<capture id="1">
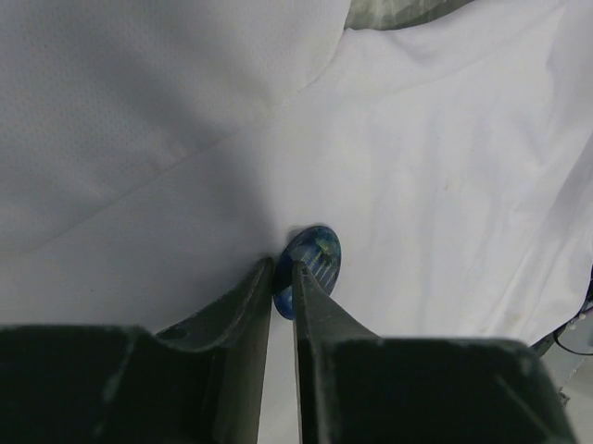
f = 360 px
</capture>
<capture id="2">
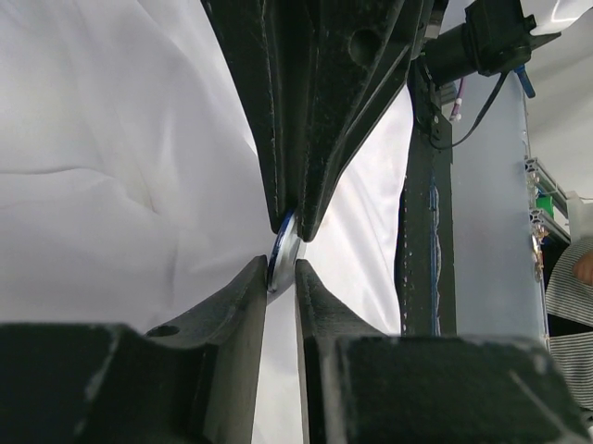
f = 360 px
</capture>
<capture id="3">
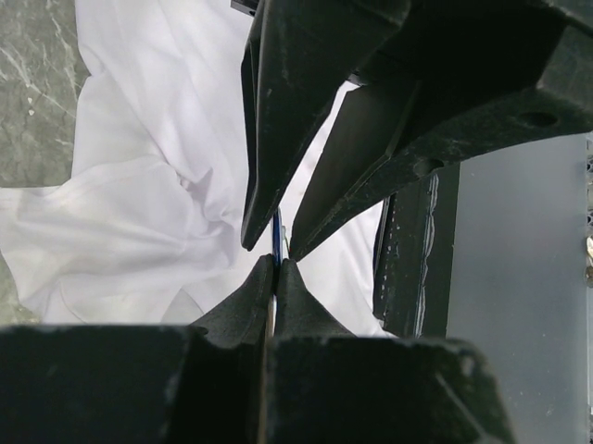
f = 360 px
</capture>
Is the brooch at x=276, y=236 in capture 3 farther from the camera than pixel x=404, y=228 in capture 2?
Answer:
No.
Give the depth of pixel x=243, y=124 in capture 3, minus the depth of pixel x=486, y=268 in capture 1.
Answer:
103 millimetres.
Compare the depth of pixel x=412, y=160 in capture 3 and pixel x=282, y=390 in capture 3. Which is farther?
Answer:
Pixel x=412, y=160 in capture 3.
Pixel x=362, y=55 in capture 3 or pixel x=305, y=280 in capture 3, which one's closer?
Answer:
Pixel x=362, y=55 in capture 3.
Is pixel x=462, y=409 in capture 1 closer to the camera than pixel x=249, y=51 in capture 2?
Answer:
Yes.
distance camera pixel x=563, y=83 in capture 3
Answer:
63 millimetres.
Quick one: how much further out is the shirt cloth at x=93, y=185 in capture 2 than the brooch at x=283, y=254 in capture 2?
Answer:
61 millimetres.
